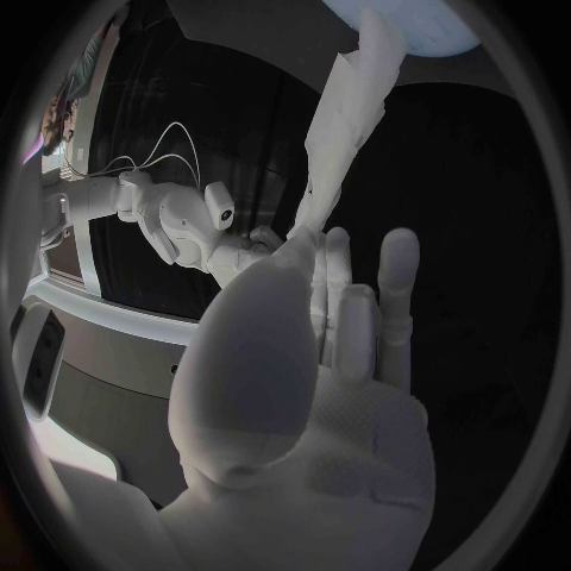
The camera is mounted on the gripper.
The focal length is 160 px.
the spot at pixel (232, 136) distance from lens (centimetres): 80.2
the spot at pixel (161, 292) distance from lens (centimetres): 116.0
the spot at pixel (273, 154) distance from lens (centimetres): 92.7
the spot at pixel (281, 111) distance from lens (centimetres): 78.2
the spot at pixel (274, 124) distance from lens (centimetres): 82.1
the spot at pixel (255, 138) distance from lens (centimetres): 84.8
